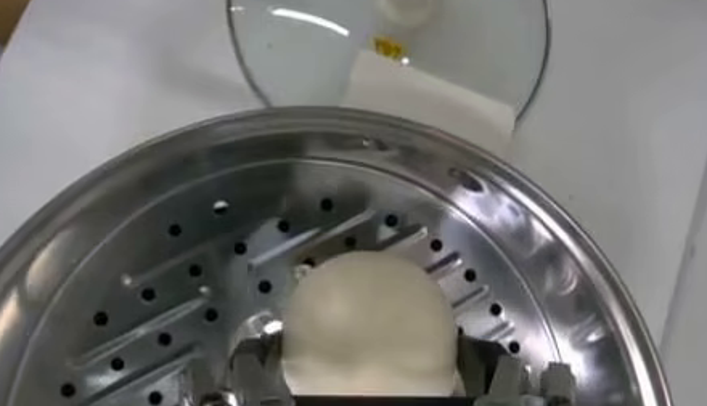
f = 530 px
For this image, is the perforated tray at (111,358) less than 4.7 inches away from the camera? Nope.
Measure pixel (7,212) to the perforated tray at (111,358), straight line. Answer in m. 0.213
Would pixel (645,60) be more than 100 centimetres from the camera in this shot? Nope.
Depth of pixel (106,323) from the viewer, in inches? 9.7
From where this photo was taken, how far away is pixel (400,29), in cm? 44.6
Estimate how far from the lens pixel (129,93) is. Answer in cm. 41.8
